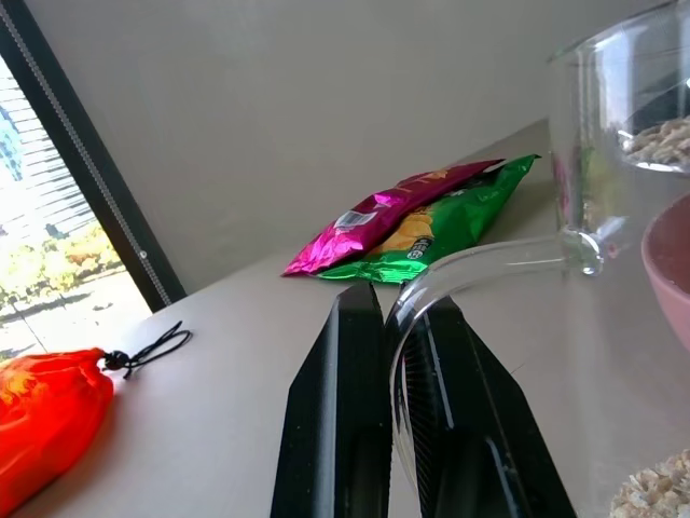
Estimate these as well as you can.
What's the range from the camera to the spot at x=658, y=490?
Around 0.133 m.
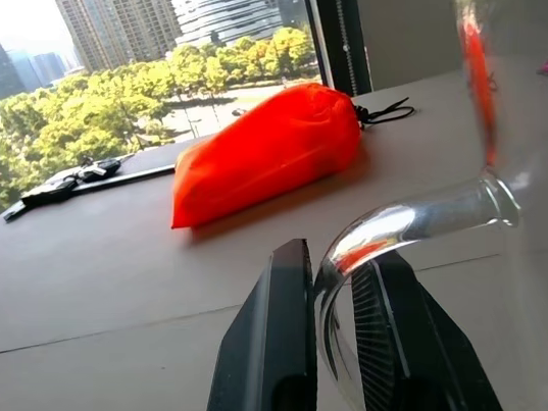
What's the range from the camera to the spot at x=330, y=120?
Around 0.365 m.
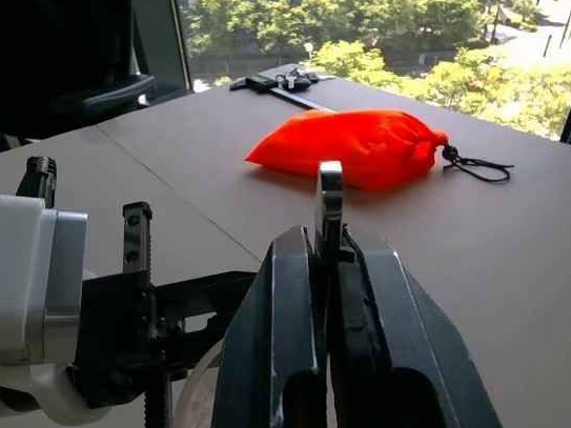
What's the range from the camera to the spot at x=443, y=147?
Around 0.529 m.
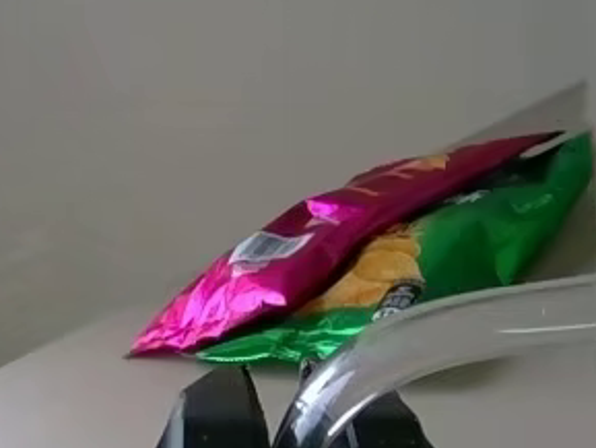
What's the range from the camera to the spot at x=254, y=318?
Around 0.400 m.
